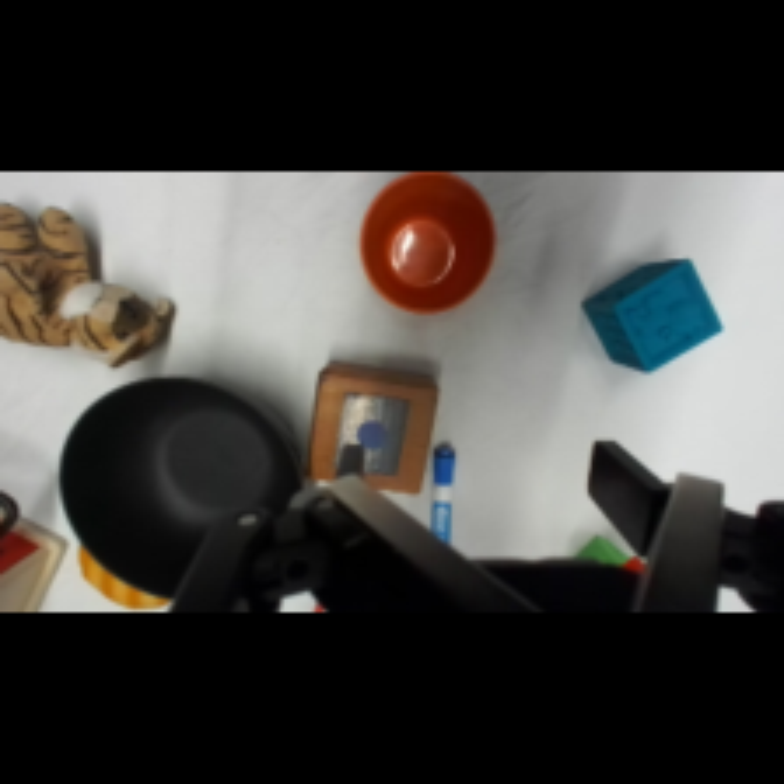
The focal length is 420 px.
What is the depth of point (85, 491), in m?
0.318
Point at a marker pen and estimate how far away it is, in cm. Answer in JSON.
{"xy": [446, 460], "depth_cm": 34.5}
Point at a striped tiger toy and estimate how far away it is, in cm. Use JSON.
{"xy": [50, 295], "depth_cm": 29.4}
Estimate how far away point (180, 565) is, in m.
0.347
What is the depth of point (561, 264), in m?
0.324
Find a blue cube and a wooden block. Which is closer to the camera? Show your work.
Blue cube: pixel (656, 313), depth: about 28.1 cm
Wooden block: pixel (404, 407), depth: about 31.2 cm
Compare the depths: 28.1 < 31.2
Closer: blue cube
